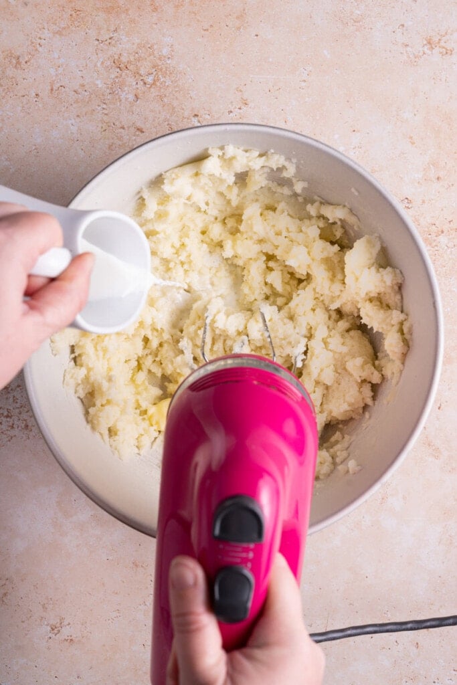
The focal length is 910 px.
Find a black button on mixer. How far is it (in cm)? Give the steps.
Location: (233, 594)
Opposite edges: (229, 623), (236, 566)
Apparent size = √((236 − 229)² + (623 − 566)²) = 57 px
Actual size ≈ 2.7 cm
Distance = focal length × actual size ÷ apparent size = 910 × 2.7 ÷ 57 = 43.1 cm
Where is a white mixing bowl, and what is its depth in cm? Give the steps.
Location: (371, 435)
Opposite edges: (65, 469), (408, 220)
Apparent size = √((408 − 65)² + (469 − 220)²) = 424 px
Actual size ≈ 26.4 cm
Distance = focal length × actual size ÷ apparent size = 910 × 26.4 ÷ 424 = 56.7 cm
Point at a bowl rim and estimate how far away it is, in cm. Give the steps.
Location: (427, 269)
Opposite edges: (109, 512), (383, 187)
Apparent size = √((383 − 109)² + (512 − 187)²) = 425 px
Actual size ≈ 25.5 cm
Distance = focal length × actual size ÷ apparent size = 910 × 25.5 ÷ 425 = 54.6 cm
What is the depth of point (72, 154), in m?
0.628
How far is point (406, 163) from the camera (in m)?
0.633
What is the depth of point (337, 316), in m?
0.623
